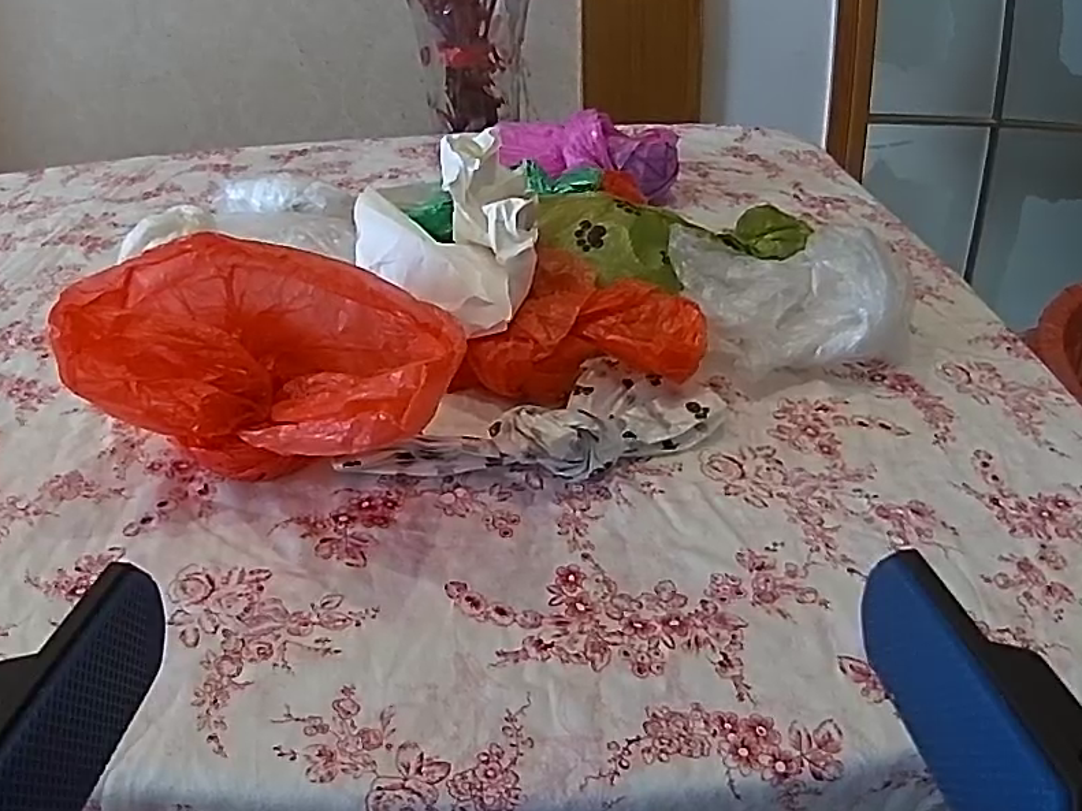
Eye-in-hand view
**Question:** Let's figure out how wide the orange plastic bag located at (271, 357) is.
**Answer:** around 3.5 in

